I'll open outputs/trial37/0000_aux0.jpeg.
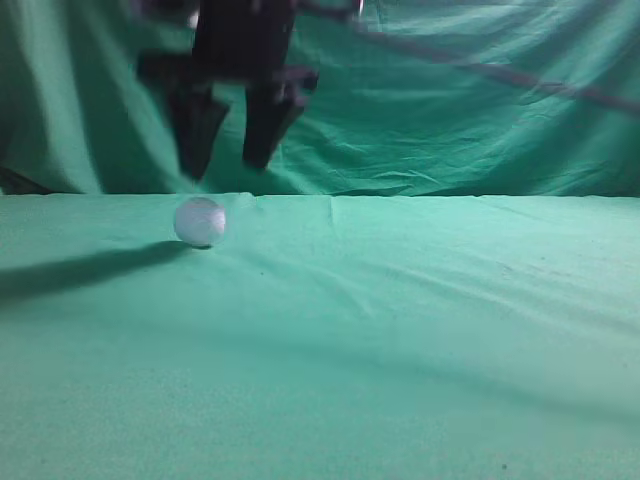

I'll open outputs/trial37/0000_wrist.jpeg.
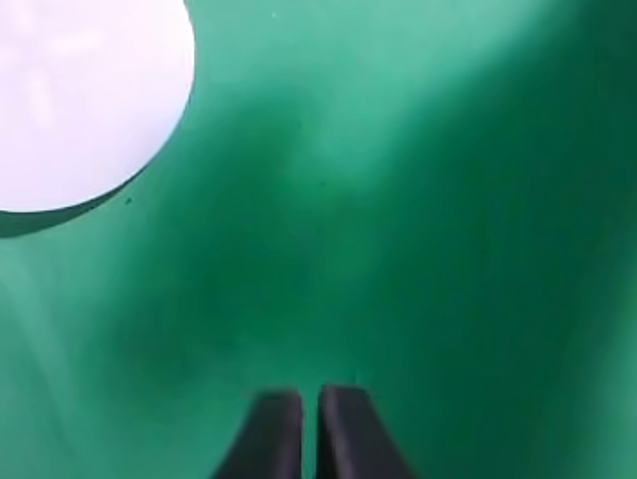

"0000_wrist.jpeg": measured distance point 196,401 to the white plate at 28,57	5.5 in.
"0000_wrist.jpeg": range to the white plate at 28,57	12.7 in.
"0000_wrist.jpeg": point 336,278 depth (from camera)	12.4 in.
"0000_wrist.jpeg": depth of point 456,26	12.9 in.
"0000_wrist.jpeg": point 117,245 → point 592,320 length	6.6 in.
